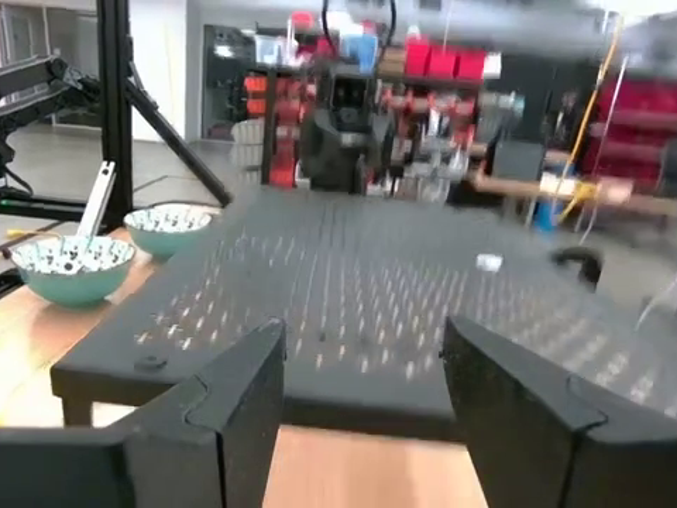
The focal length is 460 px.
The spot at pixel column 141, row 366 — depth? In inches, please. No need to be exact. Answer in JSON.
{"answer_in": 6}
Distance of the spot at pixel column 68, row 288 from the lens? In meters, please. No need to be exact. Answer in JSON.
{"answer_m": 0.43}
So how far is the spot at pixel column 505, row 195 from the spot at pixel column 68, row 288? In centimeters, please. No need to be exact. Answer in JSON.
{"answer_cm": 242}
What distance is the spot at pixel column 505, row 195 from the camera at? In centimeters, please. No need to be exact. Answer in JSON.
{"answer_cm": 252}
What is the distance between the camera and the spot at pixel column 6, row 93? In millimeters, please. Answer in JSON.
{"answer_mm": 708}
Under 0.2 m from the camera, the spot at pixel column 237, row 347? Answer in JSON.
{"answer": true}
